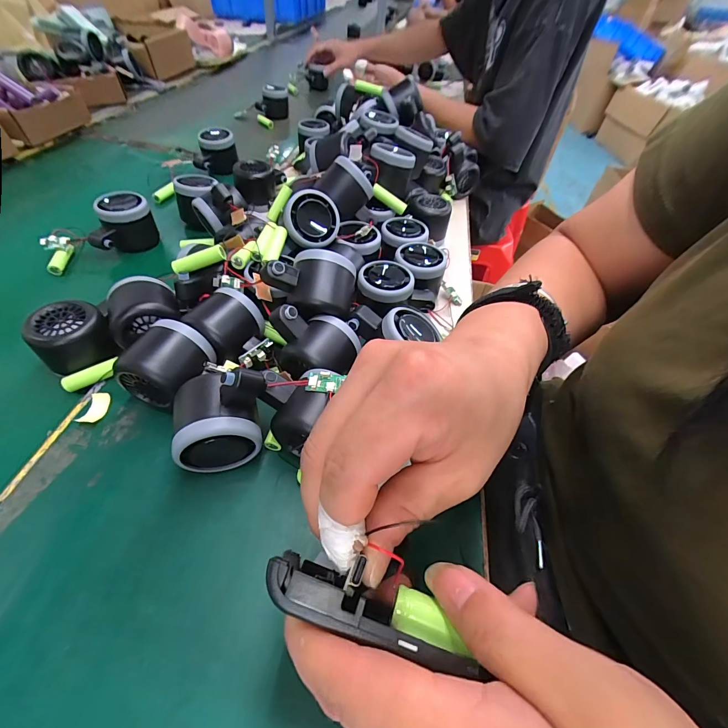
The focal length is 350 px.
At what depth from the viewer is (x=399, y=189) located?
1.548ft

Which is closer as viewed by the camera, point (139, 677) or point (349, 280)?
point (139, 677)

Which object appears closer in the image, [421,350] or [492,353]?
[421,350]

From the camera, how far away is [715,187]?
0.173 metres

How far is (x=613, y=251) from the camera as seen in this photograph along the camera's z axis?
0.750ft

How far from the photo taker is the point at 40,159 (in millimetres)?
589

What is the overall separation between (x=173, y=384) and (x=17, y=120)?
2.135ft

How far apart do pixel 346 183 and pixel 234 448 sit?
0.316 meters

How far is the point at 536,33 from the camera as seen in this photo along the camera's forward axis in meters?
0.647

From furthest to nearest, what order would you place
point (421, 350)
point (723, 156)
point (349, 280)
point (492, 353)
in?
point (349, 280), point (723, 156), point (492, 353), point (421, 350)

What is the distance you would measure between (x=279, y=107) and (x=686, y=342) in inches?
36.76

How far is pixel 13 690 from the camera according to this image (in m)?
0.181

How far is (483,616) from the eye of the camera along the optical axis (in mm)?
103

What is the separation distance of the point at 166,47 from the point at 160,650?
134.7cm

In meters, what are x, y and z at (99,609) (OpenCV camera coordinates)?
(-0.156, 0.145, 0.204)

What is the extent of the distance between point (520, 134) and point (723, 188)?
0.717 m

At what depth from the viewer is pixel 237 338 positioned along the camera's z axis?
0.996 ft

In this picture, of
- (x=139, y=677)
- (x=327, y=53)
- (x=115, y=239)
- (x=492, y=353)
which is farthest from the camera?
(x=327, y=53)

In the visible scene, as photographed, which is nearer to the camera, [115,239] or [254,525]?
[254,525]

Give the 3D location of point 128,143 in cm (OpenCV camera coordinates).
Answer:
(-44.3, -41.5, 65.0)

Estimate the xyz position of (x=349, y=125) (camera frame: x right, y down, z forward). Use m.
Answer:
(-0.020, -0.335, 0.486)

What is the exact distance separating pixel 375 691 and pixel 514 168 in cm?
94.3

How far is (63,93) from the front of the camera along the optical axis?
618 millimetres
